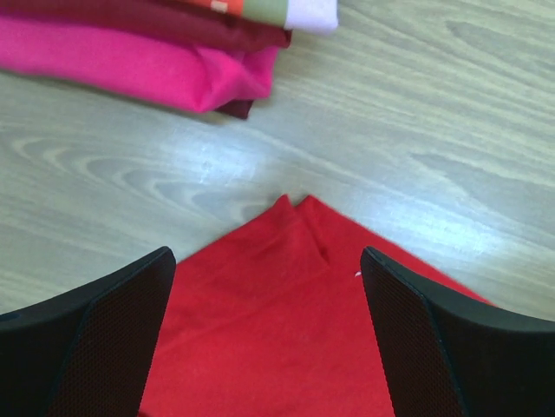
Is it the case that the point at 127,327 lies farther from the camera than the point at 66,183? (Y/N)
Answer:
N
Work out how far the point at 22,369 is from the camera's viewpoint.
Answer:
~6.3 centimeters
Is the point at 339,168 less than 40 centimeters out from the lens? (Y/N)
Answer:
Y
the camera and the point at 349,206 more than 10 centimeters apart? (Y/N)
Answer:
Y
